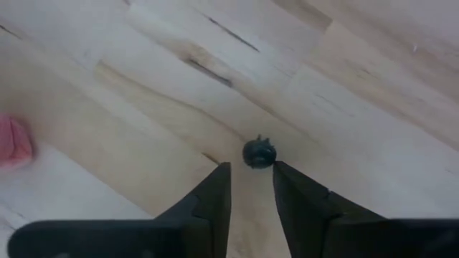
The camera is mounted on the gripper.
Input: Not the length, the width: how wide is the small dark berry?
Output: 0.6 inches
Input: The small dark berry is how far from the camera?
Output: 4.3 inches
